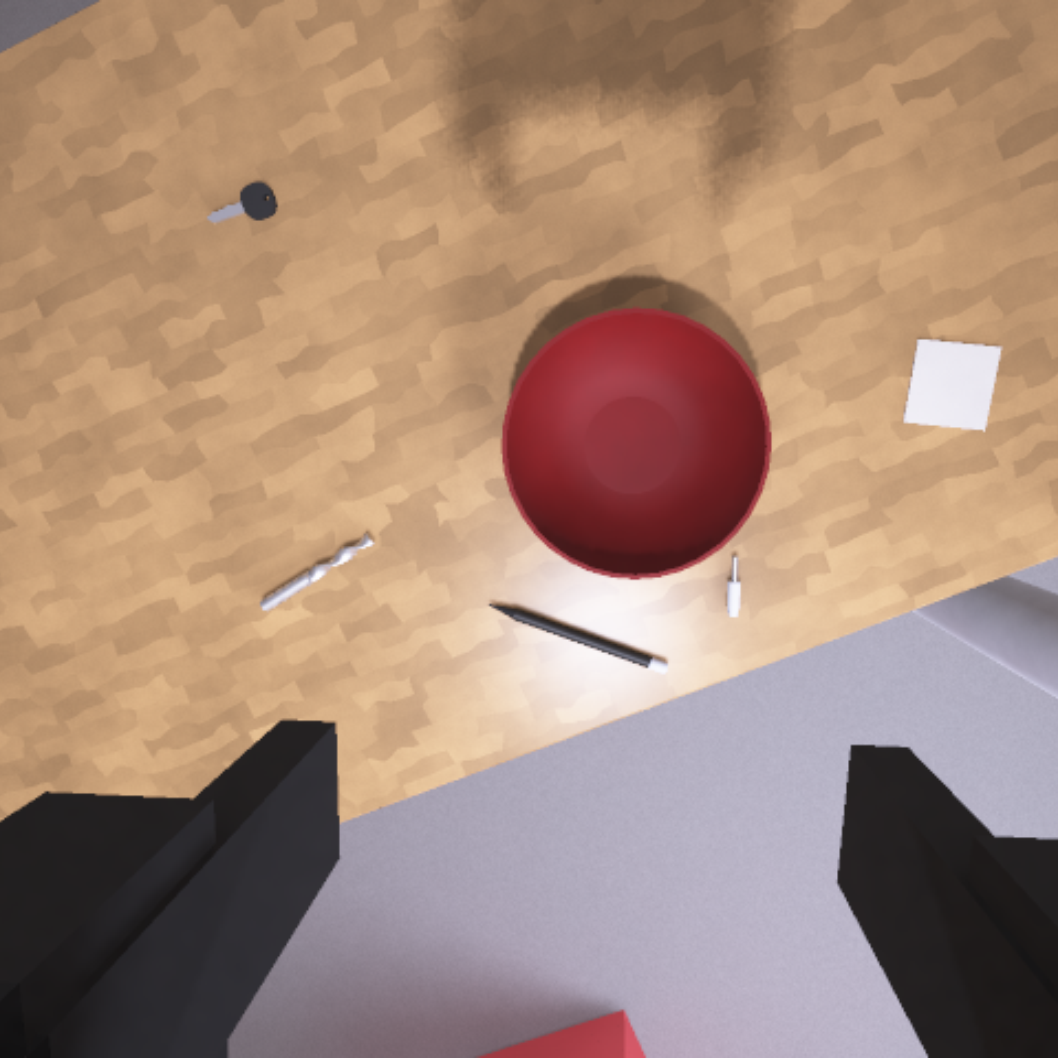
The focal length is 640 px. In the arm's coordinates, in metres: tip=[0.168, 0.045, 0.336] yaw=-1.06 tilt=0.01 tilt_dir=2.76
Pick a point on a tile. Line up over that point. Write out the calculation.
Tile: pixel (951, 384)
Going straight down, the gripper lands at: (603, 516)
Gap right in the picture ≈ 0.223 m
Gap up in the picture ≈ 0.095 m
Picture right, in the arm's axes = (cos(yaw), sin(yaw)) = (cos(-1.06), sin(-1.06)) = (0.489, -0.872)
Picture up, in the arm's axes = (-sin(yaw), cos(yaw)) = (0.872, 0.489)
Move = gap right × picture right + gap up × picture up = 0.223 × (0.489, -0.872) + 0.095 × (0.872, 0.489) = (0.192, -0.148) m
Goal = tip + move = (0.168, 0.045) + (0.192, -0.148) = (0.360, -0.103) m
Distance to move = √(0.192² + (-0.148)²) = 0.242 m
Lined up to begin with (within 0.02 m)? 0.242 ≥ 0.02, so no
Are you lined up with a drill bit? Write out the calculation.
Drill bit: pixel (314, 574)
Going straight down, the gripper lands at: (603, 516)
Gap right in the picture ≈ -0.200 m
Gap up in the picture ≈ -0.050 m
Picture right, in the arm's axes = (cos(yaw), sin(yaw)) = (cos(-1.06), sin(-1.06)) = (0.489, -0.872)
Picture up, in the arm's axes = (-sin(yaw), cos(yaw)) = (0.872, 0.489)
Move = gap right × picture right + gap up × picture up = -0.200 × (0.489, -0.872) + (-0.050) × (0.872, 0.489) = (-0.141, 0.150) m
Goal = tip + move = (0.168, 0.045) + (-0.141, 0.150) = (0.027, 0.195) m
Distance to move = √((-0.141)² + 0.150²) = 0.206 m
Lined up (within 0.02 m)? 0.206 ≥ 0.02, so no
